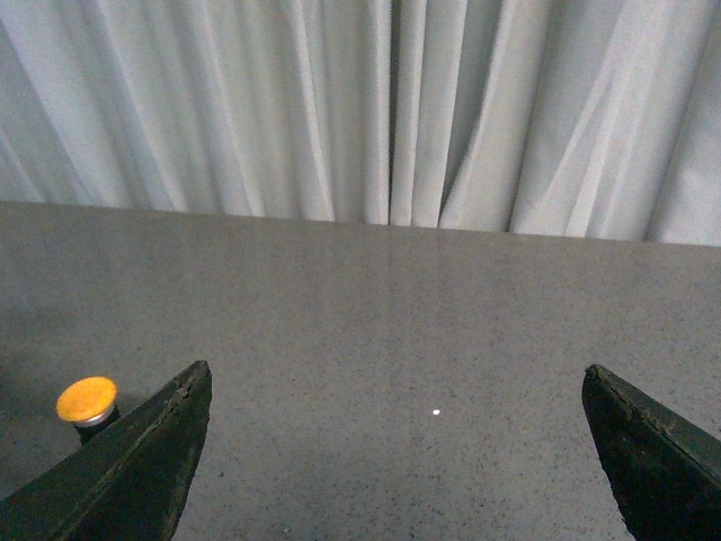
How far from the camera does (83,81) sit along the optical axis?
702mm

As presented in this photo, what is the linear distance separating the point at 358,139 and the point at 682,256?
1.521 feet

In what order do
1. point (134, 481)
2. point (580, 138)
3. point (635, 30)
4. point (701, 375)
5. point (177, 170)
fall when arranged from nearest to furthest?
point (134, 481) < point (701, 375) < point (635, 30) < point (580, 138) < point (177, 170)

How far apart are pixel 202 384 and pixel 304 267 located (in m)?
0.506

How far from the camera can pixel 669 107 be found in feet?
1.742

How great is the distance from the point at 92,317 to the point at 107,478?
1.717 feet

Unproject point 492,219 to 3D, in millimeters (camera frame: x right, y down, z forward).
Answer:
(194, -84, 661)

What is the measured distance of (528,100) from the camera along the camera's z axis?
555 mm

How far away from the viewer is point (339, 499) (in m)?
0.320

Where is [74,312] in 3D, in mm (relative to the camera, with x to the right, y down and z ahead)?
(-335, 43, 521)

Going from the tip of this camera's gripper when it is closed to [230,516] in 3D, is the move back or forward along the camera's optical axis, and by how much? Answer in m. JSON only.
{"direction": "forward", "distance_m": 0.212}

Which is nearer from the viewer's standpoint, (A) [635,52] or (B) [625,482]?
(B) [625,482]

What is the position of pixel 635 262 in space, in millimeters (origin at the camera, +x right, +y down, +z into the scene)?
(359, -18, 581)

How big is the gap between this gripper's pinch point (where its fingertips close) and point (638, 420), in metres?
0.047

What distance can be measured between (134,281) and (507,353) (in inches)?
18.16

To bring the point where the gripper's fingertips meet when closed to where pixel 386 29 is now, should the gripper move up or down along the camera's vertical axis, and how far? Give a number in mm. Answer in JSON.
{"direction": "up", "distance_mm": 313}

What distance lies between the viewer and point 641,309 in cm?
49.6

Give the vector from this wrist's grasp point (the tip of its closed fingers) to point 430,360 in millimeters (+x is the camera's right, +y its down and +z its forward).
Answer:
(61, 60, 339)

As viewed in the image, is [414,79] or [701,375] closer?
[701,375]

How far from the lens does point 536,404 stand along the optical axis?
0.388 metres

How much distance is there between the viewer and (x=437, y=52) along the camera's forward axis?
0.521m

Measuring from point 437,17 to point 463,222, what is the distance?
0.273 metres

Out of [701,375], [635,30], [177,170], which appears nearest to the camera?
[701,375]

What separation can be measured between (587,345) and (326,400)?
267 mm

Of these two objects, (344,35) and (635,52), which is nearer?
(635,52)

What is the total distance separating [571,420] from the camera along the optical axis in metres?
0.372

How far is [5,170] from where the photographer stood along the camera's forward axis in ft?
2.603
